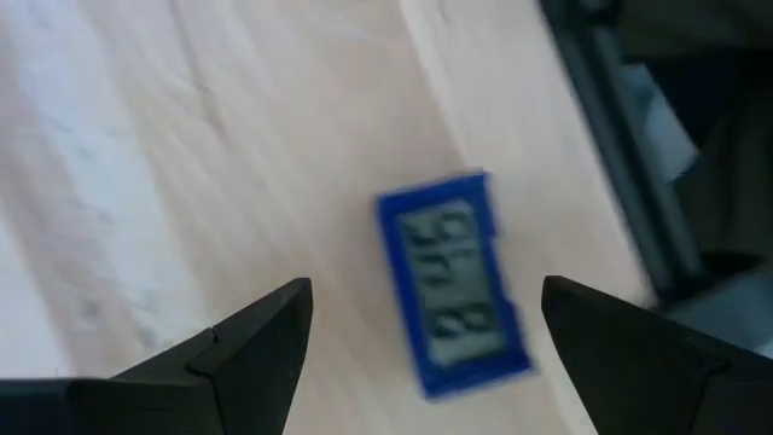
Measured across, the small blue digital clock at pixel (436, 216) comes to 33 mm.
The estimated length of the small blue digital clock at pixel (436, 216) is 65 mm.
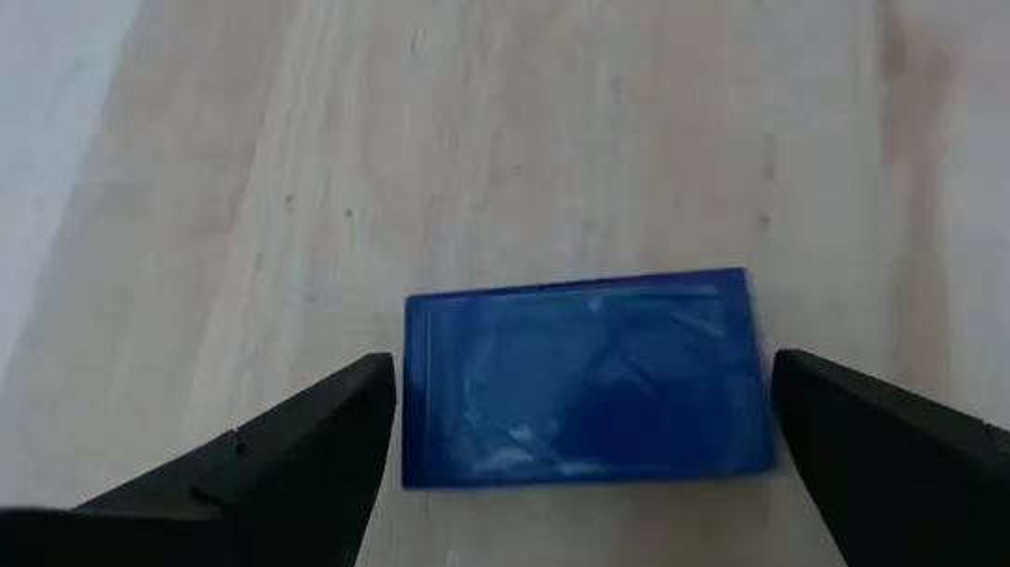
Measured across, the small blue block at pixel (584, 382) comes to 33 mm.
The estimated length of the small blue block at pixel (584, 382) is 61 mm.
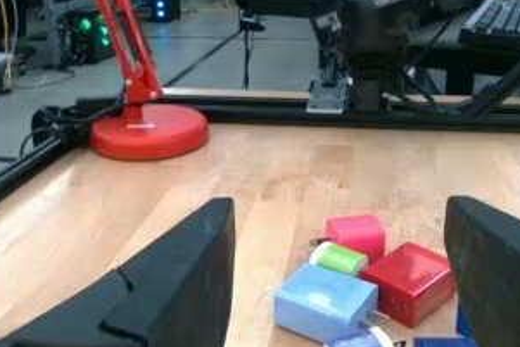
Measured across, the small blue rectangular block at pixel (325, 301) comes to 58 mm.
